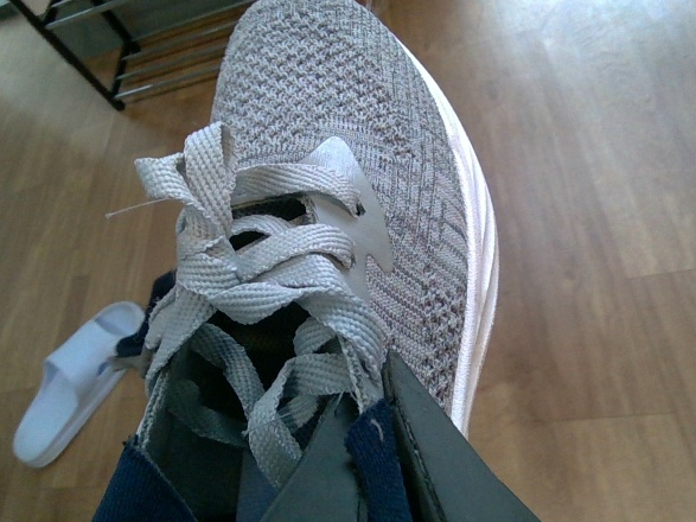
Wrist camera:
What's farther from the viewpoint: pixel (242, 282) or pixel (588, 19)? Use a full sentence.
Between pixel (242, 282) and pixel (588, 19), the object deeper in the scene is pixel (588, 19).
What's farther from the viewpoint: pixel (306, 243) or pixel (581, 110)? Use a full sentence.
Between pixel (306, 243) and pixel (581, 110), the object deeper in the scene is pixel (581, 110).
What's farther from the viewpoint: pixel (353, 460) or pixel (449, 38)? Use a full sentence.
Between pixel (353, 460) and pixel (449, 38), the object deeper in the scene is pixel (449, 38).
